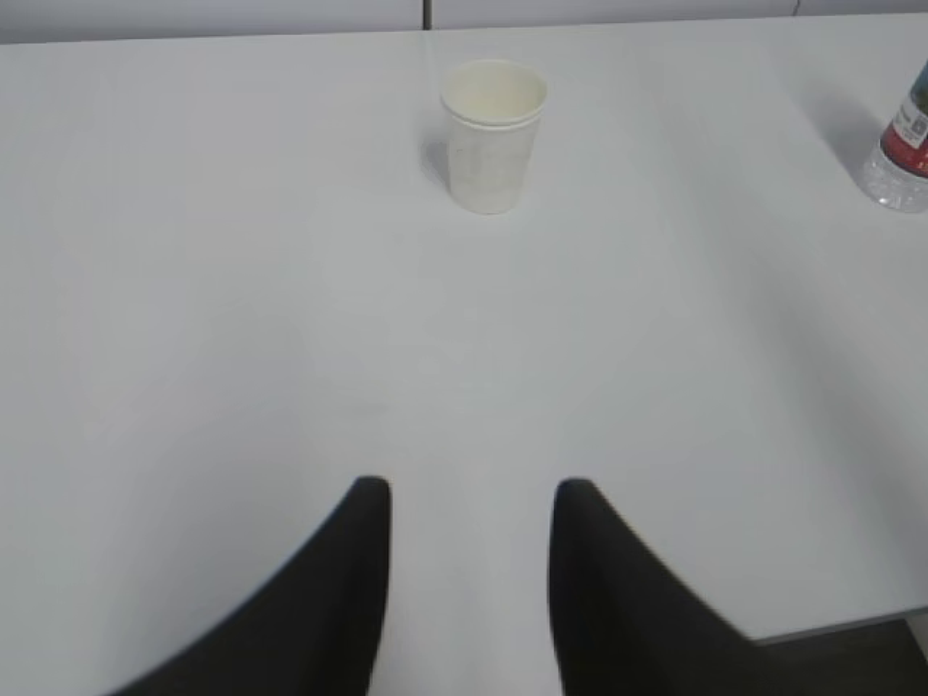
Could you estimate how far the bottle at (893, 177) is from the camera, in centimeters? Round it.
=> 52cm
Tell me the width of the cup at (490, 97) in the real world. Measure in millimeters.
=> 55mm
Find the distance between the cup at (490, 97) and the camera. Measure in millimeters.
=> 498mm
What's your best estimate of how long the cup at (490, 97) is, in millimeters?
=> 102mm
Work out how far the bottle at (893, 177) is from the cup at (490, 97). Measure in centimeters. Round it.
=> 30cm
